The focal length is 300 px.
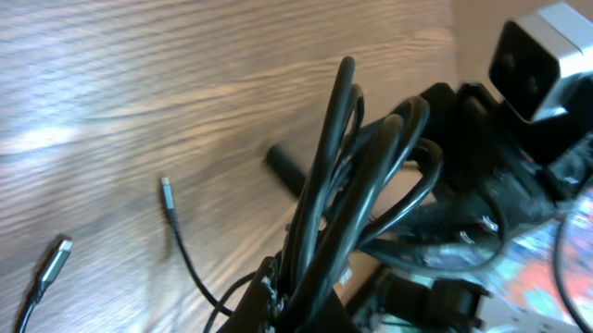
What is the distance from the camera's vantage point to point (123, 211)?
241mm

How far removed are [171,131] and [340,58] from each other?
0.891ft

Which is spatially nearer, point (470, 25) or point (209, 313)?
point (209, 313)

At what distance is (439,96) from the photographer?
7.79 inches

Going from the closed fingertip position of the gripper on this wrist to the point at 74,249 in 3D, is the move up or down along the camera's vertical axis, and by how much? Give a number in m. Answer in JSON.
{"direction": "down", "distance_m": 0.027}

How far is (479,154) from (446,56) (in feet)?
2.153

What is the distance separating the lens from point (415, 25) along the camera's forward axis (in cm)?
60.3

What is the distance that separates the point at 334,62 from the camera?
1.388ft

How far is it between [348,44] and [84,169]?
0.372 m

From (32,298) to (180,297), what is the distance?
10.8cm

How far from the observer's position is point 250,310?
0.061 metres

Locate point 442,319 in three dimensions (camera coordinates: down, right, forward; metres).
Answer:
(0.199, 0.189, 0.389)

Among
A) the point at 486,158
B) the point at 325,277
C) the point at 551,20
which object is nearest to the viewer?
the point at 325,277

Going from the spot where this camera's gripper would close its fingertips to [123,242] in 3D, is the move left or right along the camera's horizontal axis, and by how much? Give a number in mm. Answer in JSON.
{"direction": "left", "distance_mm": 140}

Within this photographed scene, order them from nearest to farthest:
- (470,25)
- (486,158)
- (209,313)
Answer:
1. (486,158)
2. (209,313)
3. (470,25)

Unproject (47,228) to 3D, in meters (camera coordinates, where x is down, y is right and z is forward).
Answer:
(0.042, -0.173, 0.207)

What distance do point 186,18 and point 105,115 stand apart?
0.113 metres

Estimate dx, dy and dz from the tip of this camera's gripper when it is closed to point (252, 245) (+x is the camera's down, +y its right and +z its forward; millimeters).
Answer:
(54, -49, 241)

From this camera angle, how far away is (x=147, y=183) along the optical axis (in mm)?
253

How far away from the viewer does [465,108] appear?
19.6 cm

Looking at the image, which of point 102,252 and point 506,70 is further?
point 102,252

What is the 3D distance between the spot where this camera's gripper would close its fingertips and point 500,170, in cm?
14.5

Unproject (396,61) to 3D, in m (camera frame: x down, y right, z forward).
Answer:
(-0.195, 0.182, 0.552)

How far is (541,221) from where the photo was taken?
16.4cm

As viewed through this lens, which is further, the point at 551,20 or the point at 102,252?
the point at 102,252

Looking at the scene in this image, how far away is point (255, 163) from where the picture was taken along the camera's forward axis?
1.091ft

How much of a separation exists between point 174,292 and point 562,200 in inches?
11.69
